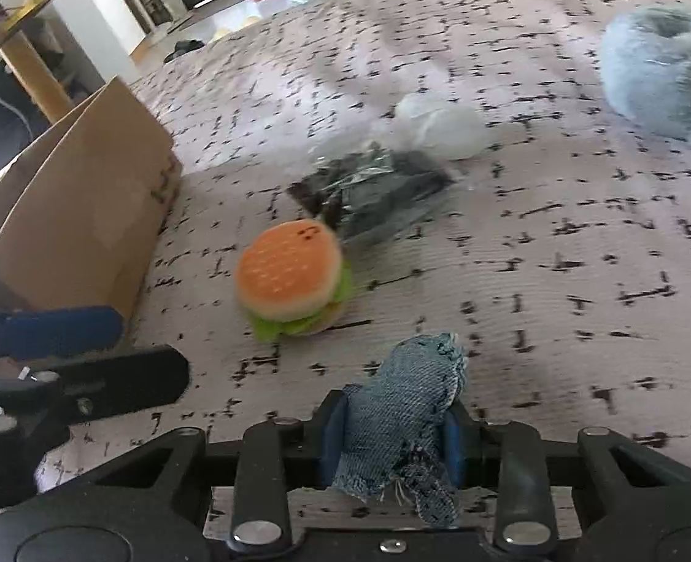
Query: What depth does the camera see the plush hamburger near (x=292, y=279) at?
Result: 0.190m.
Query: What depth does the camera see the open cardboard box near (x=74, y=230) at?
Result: 0.226m.
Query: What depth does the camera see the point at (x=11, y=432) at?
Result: 0.076m.
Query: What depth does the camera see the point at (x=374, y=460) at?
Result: 0.123m.
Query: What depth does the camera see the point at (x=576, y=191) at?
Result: 0.206m.
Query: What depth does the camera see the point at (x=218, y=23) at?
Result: 2.307m.
